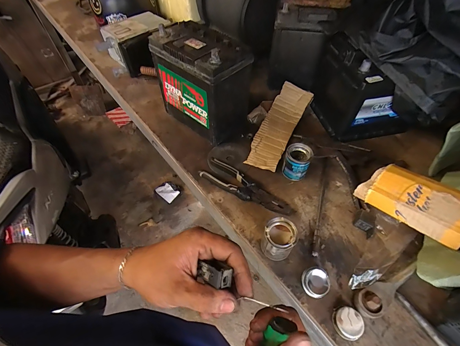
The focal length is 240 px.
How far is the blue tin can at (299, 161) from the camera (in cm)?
51.7
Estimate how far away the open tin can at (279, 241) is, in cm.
41.3
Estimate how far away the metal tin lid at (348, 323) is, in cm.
36.3
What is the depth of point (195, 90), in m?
0.500
